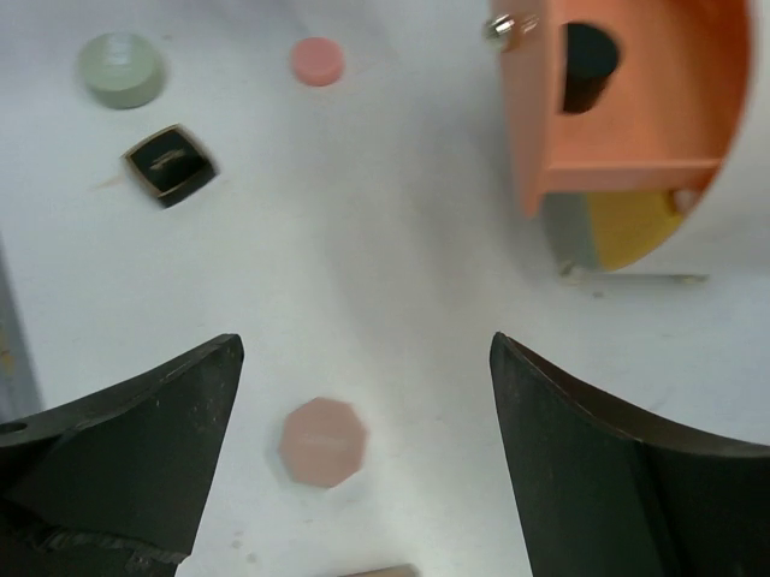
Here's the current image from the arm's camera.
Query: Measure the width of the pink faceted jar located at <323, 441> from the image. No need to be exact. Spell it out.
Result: Six centimetres
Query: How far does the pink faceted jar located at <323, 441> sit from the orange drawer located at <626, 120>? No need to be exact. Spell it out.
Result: Thirty centimetres
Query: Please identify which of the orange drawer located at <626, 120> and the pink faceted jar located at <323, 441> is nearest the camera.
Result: The orange drawer
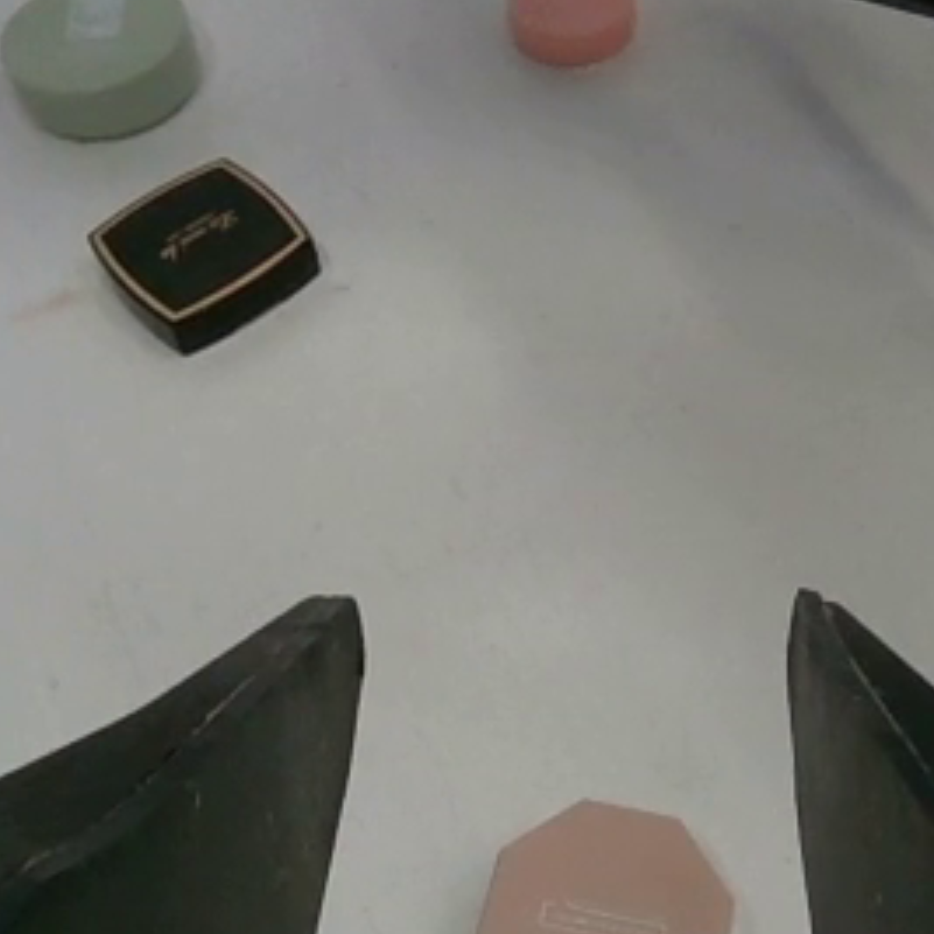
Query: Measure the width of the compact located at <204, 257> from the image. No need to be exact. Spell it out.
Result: Seven centimetres
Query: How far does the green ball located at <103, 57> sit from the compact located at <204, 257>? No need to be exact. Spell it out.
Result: Twelve centimetres
